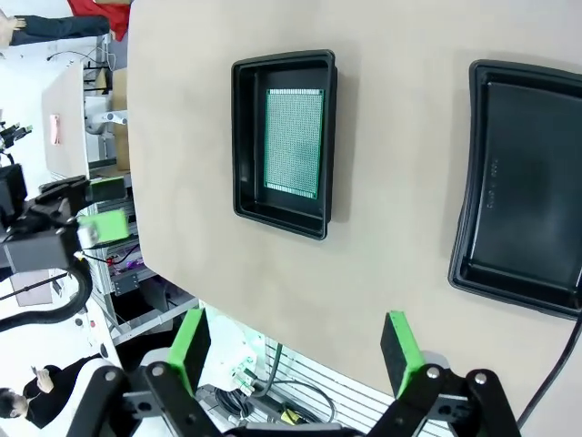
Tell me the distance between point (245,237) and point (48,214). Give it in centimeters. Approximately 28.0 cm.
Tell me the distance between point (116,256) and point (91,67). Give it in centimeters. Approximately 195.0 cm.
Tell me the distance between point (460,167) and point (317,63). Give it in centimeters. Approximately 16.8 cm.
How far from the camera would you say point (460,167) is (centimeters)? Point (460,167) sits about 25.7 cm away.
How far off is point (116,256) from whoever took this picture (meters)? Around 1.881 m.
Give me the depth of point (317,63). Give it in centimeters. Its depth is about 29.2 cm.
